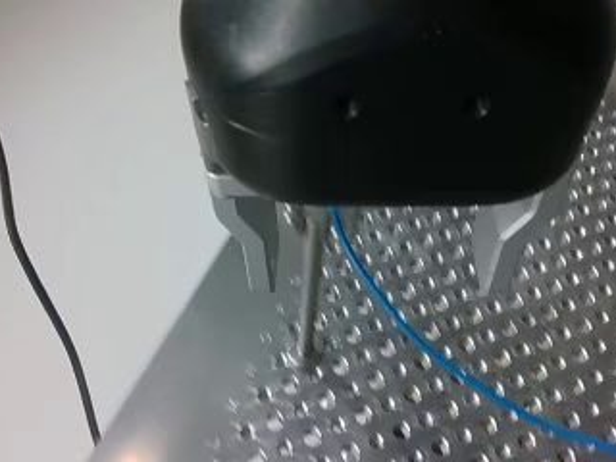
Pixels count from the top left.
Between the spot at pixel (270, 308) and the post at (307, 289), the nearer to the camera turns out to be the post at (307, 289).
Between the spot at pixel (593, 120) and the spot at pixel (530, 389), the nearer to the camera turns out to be the spot at pixel (530, 389).
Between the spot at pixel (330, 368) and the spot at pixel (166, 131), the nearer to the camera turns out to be the spot at pixel (330, 368).
